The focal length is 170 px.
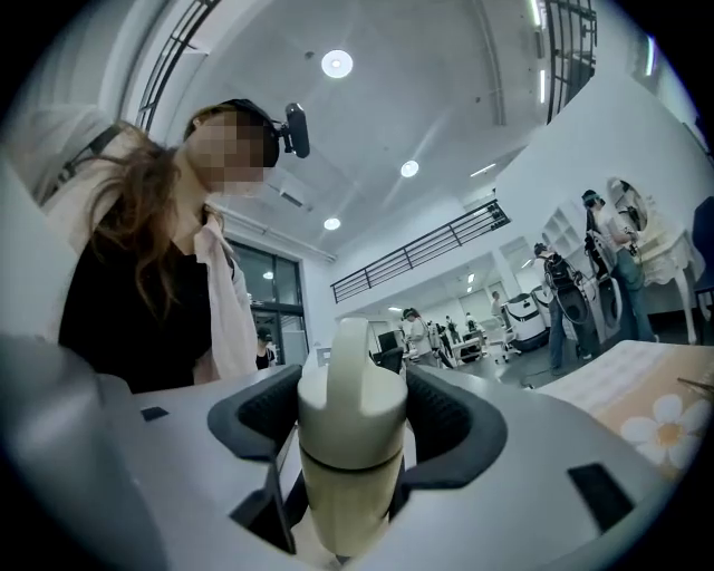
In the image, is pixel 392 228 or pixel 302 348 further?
pixel 392 228

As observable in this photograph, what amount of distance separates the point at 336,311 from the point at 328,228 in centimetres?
295.8

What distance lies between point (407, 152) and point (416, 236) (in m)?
2.513

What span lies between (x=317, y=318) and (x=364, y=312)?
1.741 m

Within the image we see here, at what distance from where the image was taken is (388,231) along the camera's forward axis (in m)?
5.523

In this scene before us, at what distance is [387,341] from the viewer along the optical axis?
301.9cm

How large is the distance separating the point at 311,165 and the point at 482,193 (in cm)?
603.6

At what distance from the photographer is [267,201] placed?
4.436 m

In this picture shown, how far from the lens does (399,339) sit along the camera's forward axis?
3054mm

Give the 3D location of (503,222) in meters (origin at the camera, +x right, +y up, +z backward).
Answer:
(3.988, 1.617, -3.469)

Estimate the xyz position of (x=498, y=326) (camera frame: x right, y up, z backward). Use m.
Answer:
(2.873, -0.865, -2.701)

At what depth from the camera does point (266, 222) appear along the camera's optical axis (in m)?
5.050

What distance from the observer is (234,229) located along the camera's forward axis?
4.253 metres

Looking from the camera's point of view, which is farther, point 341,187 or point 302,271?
point 302,271

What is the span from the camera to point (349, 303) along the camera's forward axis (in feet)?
19.067

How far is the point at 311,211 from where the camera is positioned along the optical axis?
521.9cm

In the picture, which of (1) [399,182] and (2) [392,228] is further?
(2) [392,228]
